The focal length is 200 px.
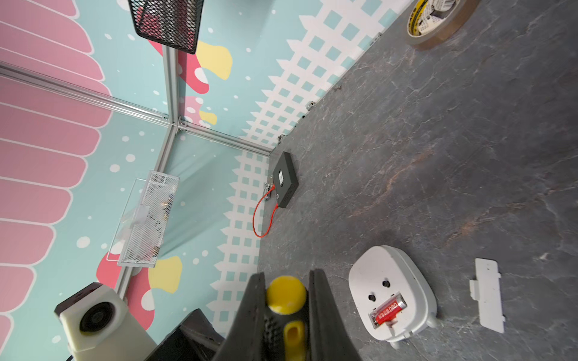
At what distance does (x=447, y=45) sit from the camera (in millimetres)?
289

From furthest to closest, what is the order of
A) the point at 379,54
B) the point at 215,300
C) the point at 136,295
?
the point at 215,300, the point at 136,295, the point at 379,54

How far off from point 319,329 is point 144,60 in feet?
2.442

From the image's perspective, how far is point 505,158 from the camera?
206 millimetres

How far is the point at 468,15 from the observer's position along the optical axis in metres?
0.269

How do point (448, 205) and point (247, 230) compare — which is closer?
point (448, 205)

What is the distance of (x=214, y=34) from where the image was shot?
0.508 meters

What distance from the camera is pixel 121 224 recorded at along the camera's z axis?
658 mm

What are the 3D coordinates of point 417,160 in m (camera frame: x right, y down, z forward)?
(0.191, -0.019, 0.289)

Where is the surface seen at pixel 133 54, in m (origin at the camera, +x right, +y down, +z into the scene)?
(-0.421, -0.312, 0.563)

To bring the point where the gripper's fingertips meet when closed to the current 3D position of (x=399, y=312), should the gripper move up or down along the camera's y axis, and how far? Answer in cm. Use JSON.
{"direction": "down", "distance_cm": 9.7}

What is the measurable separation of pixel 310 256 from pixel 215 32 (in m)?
0.561

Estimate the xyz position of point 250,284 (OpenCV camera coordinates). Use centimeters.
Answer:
(-1.2, 3.6, 7.2)

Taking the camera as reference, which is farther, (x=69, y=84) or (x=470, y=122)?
(x=69, y=84)

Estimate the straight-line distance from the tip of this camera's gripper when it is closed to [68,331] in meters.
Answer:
0.182

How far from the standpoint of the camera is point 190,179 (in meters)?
0.803

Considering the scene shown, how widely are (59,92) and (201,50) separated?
0.538m

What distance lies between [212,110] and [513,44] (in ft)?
2.482

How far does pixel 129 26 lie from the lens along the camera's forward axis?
0.492 m

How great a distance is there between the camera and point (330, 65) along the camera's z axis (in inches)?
21.81

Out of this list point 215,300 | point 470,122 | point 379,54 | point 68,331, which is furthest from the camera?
point 215,300

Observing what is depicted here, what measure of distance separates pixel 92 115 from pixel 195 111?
33.9cm

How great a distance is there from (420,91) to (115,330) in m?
0.452

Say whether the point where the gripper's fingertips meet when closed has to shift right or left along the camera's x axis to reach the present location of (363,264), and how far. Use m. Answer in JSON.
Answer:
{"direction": "right", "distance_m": 0.111}

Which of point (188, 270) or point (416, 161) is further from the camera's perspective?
point (188, 270)

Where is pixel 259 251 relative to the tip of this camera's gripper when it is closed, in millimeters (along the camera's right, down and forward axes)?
(-106, 247, 747)

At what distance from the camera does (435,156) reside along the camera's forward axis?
269 millimetres
